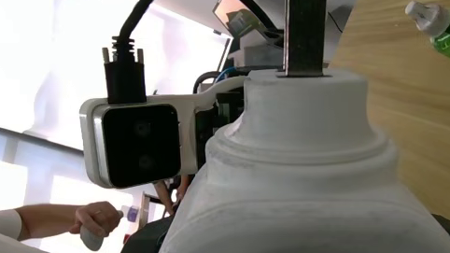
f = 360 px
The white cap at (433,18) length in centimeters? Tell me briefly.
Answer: 4.7 centimetres, roughly.
